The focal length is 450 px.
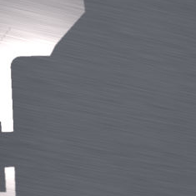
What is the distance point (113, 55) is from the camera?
0.593 feet

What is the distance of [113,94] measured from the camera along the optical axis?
0.184m

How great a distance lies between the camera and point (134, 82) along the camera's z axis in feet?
0.602

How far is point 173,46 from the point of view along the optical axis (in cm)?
18.3

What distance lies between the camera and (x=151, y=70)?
183mm

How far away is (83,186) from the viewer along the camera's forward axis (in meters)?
0.189

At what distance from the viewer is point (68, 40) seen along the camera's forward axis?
0.178 m

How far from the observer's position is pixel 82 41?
0.586 ft

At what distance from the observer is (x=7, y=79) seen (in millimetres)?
178
